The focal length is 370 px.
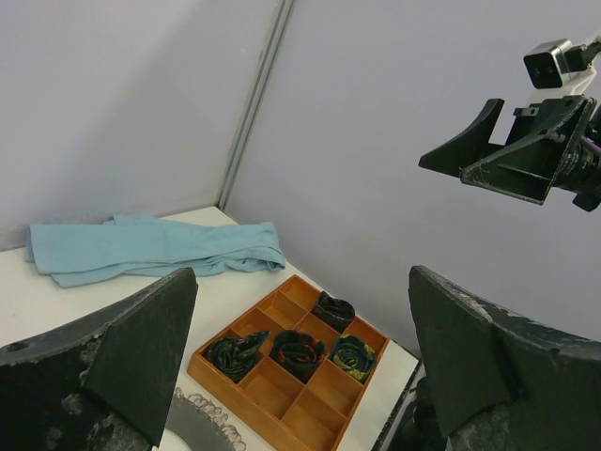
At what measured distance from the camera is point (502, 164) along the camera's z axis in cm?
33.8

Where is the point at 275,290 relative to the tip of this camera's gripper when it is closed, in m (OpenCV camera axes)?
(-0.063, 0.122, 0.640)

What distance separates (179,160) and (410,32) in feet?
2.016

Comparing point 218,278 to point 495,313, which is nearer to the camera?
point 495,313

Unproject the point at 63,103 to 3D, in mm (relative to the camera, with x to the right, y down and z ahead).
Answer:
(-420, -209, 627)

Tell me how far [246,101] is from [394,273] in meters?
0.603

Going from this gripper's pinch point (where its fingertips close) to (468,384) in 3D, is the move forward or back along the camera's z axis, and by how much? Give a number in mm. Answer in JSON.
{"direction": "back", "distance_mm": 55}

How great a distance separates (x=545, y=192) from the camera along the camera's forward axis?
1.104ft

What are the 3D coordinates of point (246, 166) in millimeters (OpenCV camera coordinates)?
(-176, -171, 1079)

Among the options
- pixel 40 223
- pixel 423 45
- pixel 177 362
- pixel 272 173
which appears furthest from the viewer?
pixel 272 173

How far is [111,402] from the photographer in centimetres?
8.3

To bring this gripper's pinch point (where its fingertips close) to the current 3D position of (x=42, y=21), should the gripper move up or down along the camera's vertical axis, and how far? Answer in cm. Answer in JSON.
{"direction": "up", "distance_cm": 32.4}

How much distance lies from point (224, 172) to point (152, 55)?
16.72 inches

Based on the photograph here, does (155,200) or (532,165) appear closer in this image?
(532,165)

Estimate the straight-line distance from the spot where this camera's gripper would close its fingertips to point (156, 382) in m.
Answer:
0.065

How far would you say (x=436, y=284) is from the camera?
0.389ft

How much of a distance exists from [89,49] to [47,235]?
34.7 cm

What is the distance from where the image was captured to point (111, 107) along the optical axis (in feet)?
2.299

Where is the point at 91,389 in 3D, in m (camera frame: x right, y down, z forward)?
(-0.045, 0.034, 0.076)

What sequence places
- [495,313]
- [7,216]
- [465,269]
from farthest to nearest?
1. [465,269]
2. [7,216]
3. [495,313]

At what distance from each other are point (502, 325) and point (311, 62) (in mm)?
930

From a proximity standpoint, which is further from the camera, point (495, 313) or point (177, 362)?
point (177, 362)

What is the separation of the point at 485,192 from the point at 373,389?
47.0 cm

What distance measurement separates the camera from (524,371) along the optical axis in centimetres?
7.0

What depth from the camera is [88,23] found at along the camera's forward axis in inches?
23.31

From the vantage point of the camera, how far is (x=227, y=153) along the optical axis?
1059 mm

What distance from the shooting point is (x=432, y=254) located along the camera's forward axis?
0.857 meters
